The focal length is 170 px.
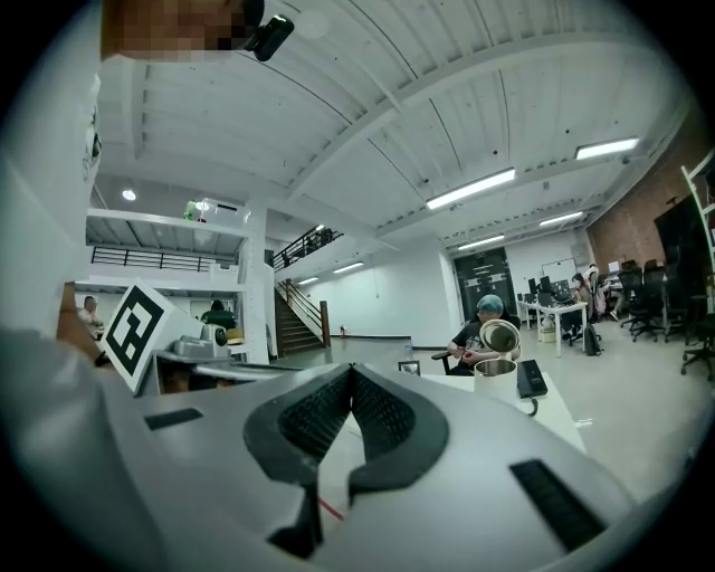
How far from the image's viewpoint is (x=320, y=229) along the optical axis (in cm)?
520.5

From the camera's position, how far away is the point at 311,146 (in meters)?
1.483

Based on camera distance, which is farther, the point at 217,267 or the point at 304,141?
the point at 304,141

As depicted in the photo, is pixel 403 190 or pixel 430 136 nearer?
pixel 430 136

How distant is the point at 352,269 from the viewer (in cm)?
558.2

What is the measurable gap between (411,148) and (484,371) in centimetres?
218.5

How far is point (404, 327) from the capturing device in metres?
4.291

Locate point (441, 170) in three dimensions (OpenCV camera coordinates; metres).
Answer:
(1.181, -1.534, 1.897)

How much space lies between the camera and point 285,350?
11.903 ft

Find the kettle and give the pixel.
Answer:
(497, 372)

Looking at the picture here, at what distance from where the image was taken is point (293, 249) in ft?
20.537

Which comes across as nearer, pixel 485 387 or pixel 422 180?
pixel 485 387

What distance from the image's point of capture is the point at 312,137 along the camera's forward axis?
1.380 metres

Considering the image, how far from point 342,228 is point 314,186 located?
2.981 feet

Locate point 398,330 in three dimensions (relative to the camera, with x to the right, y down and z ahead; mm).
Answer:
(1174, 1281, 4415)

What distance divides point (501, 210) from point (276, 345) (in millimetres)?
5798

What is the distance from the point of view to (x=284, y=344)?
376.1cm

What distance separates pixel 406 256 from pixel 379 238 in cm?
120.8
